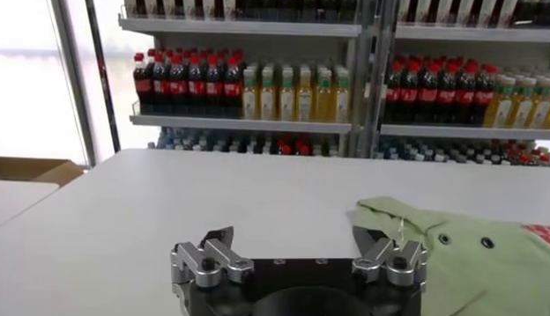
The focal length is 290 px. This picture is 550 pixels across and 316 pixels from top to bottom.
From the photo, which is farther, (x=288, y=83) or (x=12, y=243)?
(x=288, y=83)

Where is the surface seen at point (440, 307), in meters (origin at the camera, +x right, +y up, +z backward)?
(0.162, -0.147, -0.280)

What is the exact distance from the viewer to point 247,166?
59.1 centimetres

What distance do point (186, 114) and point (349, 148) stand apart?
67.2cm

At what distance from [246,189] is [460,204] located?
1.187ft

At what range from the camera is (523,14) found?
103.7 cm

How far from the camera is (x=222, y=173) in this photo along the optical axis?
1.840ft

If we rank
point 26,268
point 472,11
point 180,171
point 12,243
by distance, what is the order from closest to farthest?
1. point 26,268
2. point 12,243
3. point 180,171
4. point 472,11

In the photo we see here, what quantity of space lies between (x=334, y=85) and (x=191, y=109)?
578mm

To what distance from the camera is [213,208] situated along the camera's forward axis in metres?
0.454

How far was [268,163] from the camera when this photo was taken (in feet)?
1.989

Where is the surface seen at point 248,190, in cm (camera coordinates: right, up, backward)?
(-4.7, -5.7, -50.7)

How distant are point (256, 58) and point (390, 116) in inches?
26.44

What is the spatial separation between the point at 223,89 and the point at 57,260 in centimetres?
89.7

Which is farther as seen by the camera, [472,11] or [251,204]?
[472,11]

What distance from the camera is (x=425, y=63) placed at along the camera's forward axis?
3.770 feet

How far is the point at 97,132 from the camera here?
1.914m

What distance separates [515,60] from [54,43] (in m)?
2.478

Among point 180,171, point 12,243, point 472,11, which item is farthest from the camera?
point 472,11

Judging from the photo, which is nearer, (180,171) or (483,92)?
(180,171)

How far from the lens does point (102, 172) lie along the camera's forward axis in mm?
559

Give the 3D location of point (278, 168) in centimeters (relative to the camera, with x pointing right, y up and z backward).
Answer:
(0.6, -2.1, -58.6)

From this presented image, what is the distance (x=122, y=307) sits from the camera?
28.8cm
